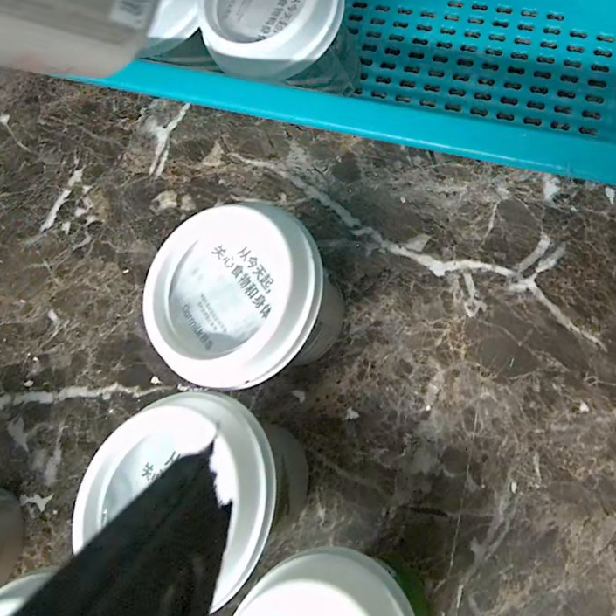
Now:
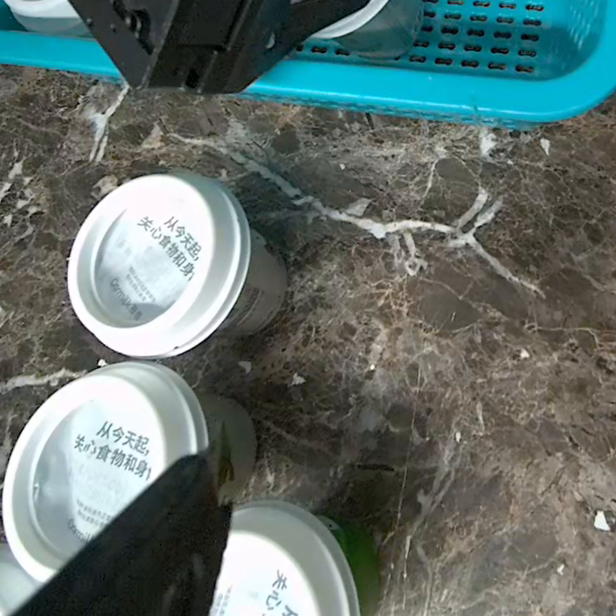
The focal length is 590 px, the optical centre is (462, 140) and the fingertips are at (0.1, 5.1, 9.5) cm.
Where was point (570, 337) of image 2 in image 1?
out of view
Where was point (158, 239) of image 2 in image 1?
[230, 268]
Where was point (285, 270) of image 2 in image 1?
[343, 301]
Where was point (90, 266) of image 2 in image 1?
[164, 292]
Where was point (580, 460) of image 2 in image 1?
out of view
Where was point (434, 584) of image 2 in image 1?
out of view
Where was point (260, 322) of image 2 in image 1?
[317, 353]
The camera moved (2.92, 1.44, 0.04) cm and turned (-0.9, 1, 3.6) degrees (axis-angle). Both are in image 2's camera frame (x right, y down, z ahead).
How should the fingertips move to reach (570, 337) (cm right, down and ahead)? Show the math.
Match in image 1: out of view, so can't triangulate
Depth by eye ≈ 27.1 cm
Right of the camera ≈ 5.0 cm
Down from the camera ≈ 8.4 cm
Offset = (right, down, depth) - fingertips = (5.0, 8.4, 27.1) - (0.1, 5.1, 9.5) = (4.9, 3.3, 17.6) cm
Is that point where the fingertips would close? no
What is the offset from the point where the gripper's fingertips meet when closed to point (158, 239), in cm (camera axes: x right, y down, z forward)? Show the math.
Match in image 1: (230, 268)
Lens distortion: small
Without the rotation = (230, 268) rotated by (0.9, -1, -3.6) degrees = (227, 274)
Shift in x = 227 - 158 = 69 px
Pixels from centre = 227 - 462 = -235 px
Depth = (focal length × move right - pixels from centre × move ahead) / shift = (590 × 2.92 - (-235) × 0.04) / 69 = (1722.8 - (-9.4)) / 69 = 1732.2 / 69 = 25.1 cm
Right of the camera ≈ -13.0 cm
Down from the camera ≈ 3.9 cm
Offset = (right, down, depth) - fingertips = (-13.0, 3.9, 25.1) - (0.1, 5.1, 9.5) = (-13.1, -1.2, 15.6) cm
Is that point where the fingertips would close? no
